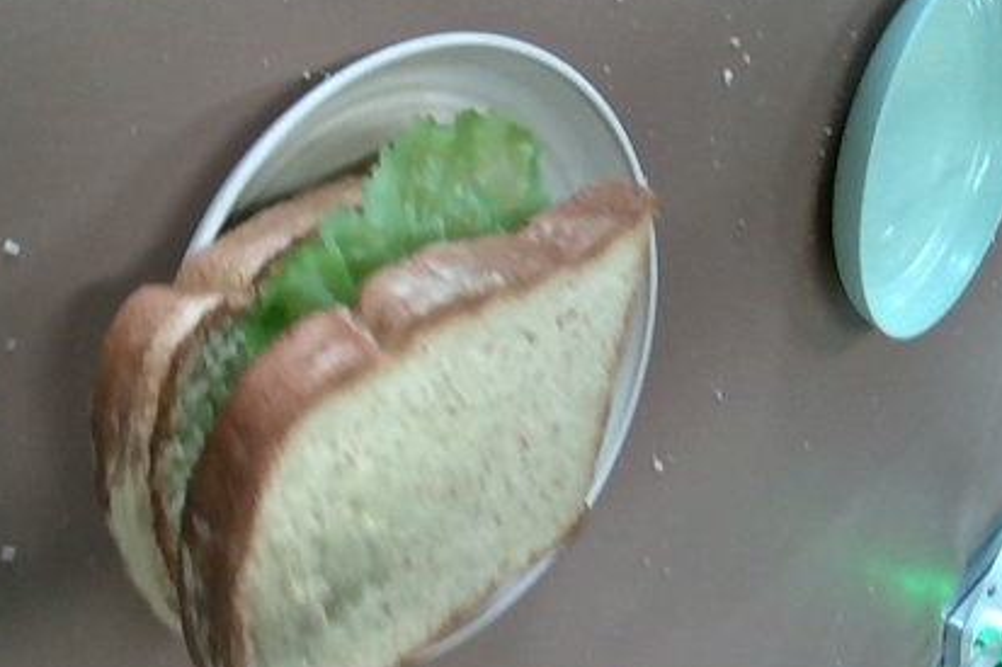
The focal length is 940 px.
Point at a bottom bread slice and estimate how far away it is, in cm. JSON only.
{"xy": [396, 459], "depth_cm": 19.9}
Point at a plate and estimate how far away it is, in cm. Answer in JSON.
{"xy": [937, 132], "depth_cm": 51.4}
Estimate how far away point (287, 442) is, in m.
0.178
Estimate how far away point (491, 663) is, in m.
0.400
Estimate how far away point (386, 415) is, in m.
0.193
